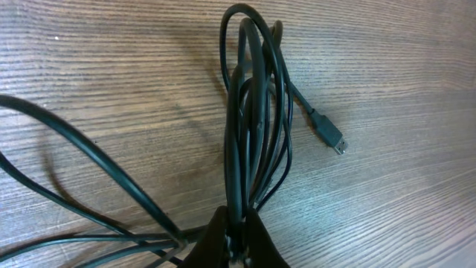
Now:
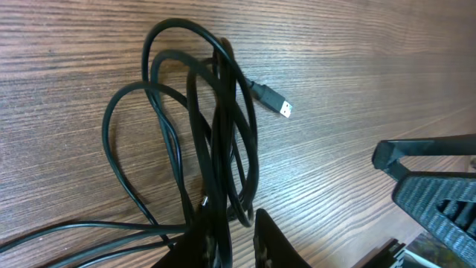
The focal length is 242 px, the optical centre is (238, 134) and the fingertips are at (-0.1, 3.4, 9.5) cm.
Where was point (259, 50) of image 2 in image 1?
[337, 94]
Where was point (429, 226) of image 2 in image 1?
out of view
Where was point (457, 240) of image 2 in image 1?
out of view
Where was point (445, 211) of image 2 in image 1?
out of view
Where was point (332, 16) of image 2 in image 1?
[404, 58]
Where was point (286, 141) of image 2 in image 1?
[355, 178]
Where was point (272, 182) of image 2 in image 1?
[340, 218]
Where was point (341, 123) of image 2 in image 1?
[407, 160]
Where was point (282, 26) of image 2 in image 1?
[358, 71]
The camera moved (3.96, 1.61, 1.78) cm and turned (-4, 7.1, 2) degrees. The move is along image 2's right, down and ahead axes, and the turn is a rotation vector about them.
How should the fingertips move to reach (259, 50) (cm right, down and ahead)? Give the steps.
Match in image 1: (337, 94)
Lens distortion: small
Without the rotation = (337, 94) rotated by (4, -7.1, -2) degrees = (303, 76)
Parallax in x = 303 - 259 = 44 px
Pixels from centre = 303 - 238 = 65 px
Depth = (focal length · move right - pixels from centre · move ahead) / parallax = (242 · 3.96 - 65 · 1.78) / 44 = (958.32 - 115.7) / 44 = 842.62 / 44 = 19.2 cm
Right of the camera = (x - centre x) · depth / focal length = (259 - 238) · 19.2 / 242 = 1.7 cm
Down from the camera = (y - centre y) · depth / focal length = (50 - 134) · 19.2 / 242 = -6.7 cm
Offset = (right, down, depth) - fingertips = (1.7, -6.7, 19.2) - (-0.1, 3.4, 9.5) = (1.8, -10.1, 9.7) cm
Between the fingers? no
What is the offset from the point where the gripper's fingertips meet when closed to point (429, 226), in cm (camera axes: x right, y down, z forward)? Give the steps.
Match in image 1: out of view, so can't triangulate
Depth ≈ 10.2 cm
Right of the camera ≈ 8.2 cm
Down from the camera ≈ 3.9 cm
Offset = (right, down, depth) - fingertips = (8.2, 3.9, 10.2) - (-0.1, 3.4, 9.5) = (8.3, 0.5, 0.7) cm
Between the fingers? no
